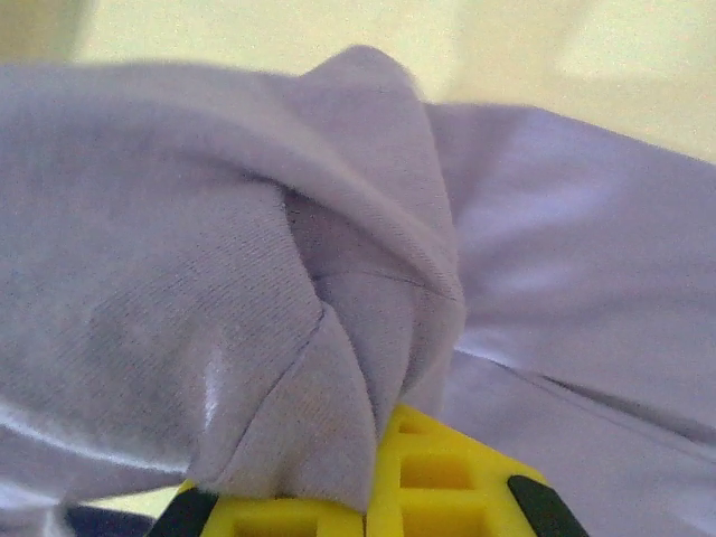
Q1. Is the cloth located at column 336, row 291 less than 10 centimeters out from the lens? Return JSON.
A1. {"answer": true}

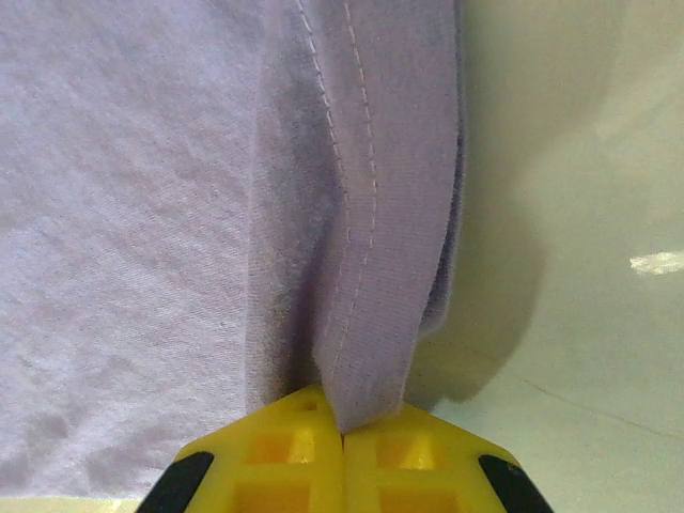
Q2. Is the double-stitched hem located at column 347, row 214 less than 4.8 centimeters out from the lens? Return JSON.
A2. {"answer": false}

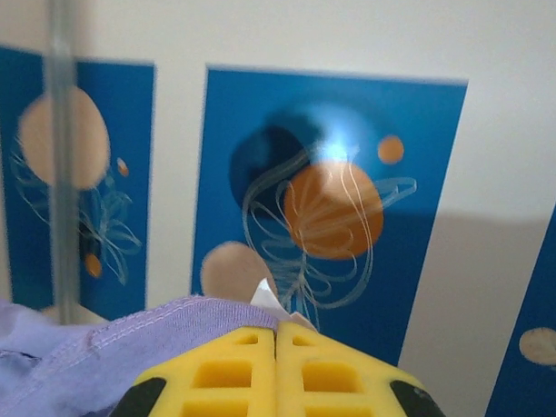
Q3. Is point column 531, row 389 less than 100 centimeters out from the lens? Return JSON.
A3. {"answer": true}

